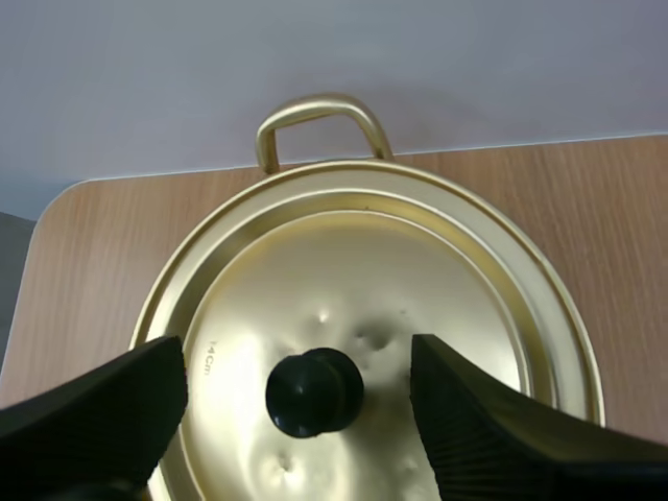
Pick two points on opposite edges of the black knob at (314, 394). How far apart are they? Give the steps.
Actual span ≈ 2.3 cm
Edge pixels: (305, 353), (323, 432)
Apparent span = √((323 - 305)² + (432 - 353)²) = 81 px
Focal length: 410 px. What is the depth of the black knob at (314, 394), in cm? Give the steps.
Depth = focal length · actual span / apparent span = 410 · 2.3 / 81 = 11.6 cm
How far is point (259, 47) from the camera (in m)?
0.153
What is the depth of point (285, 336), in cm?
15.4
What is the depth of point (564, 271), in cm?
20.1
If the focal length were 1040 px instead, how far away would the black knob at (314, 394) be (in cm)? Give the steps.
Depth = focal length · actual span / apparent span = 1040 · 2.3 / 81 = 29.5 cm
